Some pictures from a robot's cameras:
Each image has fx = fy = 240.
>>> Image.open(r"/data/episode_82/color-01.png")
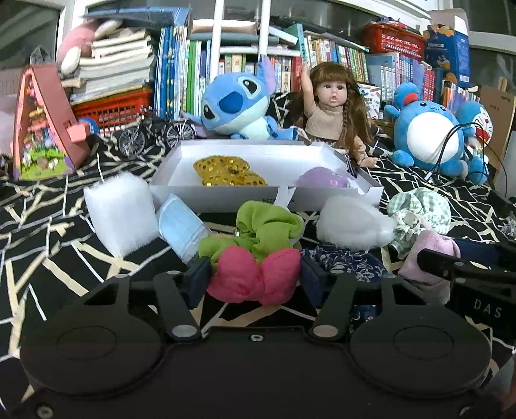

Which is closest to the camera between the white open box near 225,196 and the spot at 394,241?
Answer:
The spot at 394,241
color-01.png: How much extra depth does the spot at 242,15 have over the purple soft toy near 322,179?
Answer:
~35.7 cm
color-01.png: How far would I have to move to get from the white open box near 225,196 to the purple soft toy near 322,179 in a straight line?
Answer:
~12.7 cm
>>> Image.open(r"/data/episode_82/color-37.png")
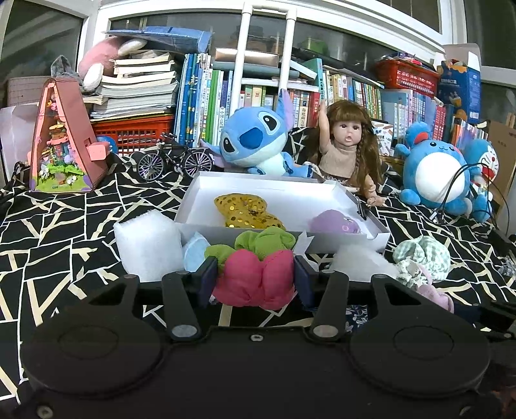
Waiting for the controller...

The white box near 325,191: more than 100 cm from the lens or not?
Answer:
No
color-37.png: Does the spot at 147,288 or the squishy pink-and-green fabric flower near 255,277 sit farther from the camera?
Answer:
The squishy pink-and-green fabric flower near 255,277
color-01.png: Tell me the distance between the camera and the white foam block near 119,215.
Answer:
~18.8 cm
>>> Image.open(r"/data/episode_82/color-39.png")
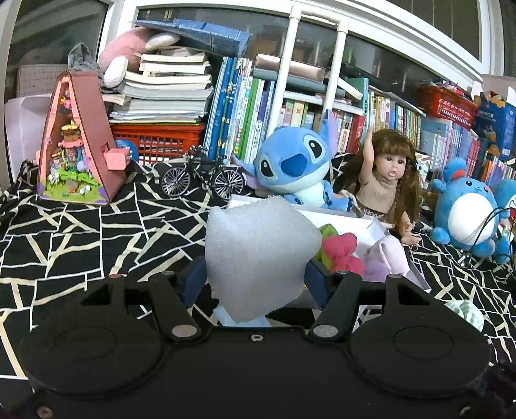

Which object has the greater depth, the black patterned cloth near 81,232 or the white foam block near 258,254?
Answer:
The black patterned cloth
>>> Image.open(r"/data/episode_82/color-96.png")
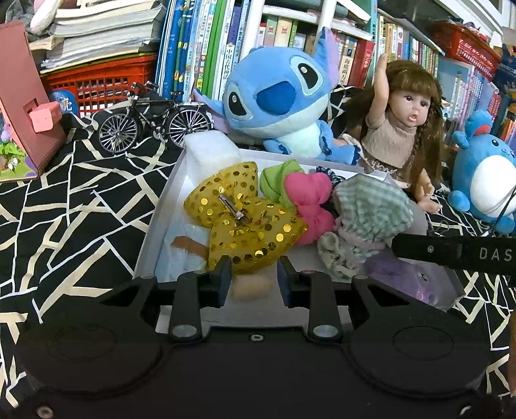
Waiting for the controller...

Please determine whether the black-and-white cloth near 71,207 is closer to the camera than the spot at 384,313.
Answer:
No
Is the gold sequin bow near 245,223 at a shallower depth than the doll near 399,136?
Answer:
Yes
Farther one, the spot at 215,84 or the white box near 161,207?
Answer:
The spot at 215,84
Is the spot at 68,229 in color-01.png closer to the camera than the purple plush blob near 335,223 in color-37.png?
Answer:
Yes
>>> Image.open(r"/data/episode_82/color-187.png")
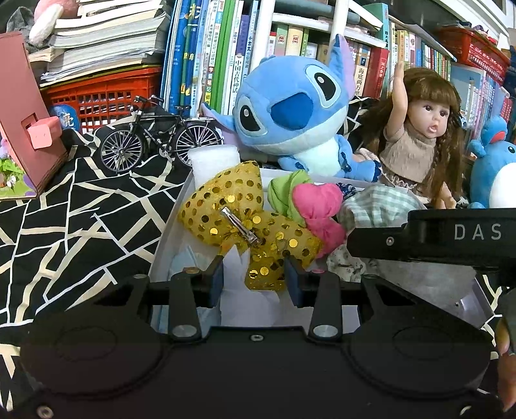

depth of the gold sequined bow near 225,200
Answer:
~19.4 cm
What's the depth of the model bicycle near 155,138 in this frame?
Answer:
~31.4 cm
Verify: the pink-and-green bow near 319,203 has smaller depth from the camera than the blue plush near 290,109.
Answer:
Yes
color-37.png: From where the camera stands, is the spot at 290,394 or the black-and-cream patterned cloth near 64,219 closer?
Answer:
The spot at 290,394
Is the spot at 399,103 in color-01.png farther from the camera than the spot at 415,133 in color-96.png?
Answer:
Yes
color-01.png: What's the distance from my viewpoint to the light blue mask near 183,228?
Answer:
~21.4 cm
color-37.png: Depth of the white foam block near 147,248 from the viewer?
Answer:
~20.7 cm
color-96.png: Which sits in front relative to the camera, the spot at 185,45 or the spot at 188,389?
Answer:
The spot at 188,389
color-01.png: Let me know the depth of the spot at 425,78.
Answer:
~57.7 cm
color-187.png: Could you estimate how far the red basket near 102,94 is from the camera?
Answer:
~28.4 cm
